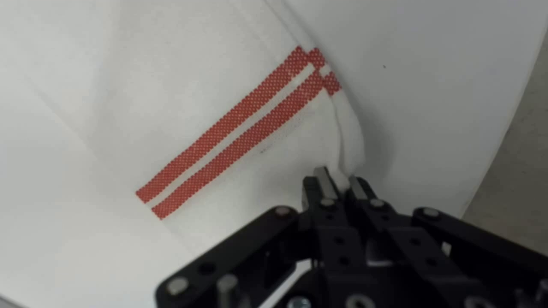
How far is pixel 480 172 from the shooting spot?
0.179 metres

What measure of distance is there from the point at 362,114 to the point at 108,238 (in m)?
0.186

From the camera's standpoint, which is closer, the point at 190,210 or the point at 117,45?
the point at 117,45

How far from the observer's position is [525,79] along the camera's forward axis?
0.533 ft

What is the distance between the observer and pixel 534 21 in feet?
0.500

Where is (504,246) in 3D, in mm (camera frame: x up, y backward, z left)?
(-31, -104, -76)

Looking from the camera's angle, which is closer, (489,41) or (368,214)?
(368,214)

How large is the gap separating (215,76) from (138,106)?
0.157 ft

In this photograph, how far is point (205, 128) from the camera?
0.175m

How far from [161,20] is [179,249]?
0.469 ft

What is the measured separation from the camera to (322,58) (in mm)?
160

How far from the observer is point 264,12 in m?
0.156

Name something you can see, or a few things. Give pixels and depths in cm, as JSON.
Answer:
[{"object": "round white table", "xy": [428, 94], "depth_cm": 16.9}]

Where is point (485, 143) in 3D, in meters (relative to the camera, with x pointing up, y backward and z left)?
(0.006, -0.175, -0.118)

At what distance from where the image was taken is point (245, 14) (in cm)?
15.6

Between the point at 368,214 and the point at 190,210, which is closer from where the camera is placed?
the point at 368,214

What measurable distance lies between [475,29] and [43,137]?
0.826ft

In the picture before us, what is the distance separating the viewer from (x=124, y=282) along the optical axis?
0.227m
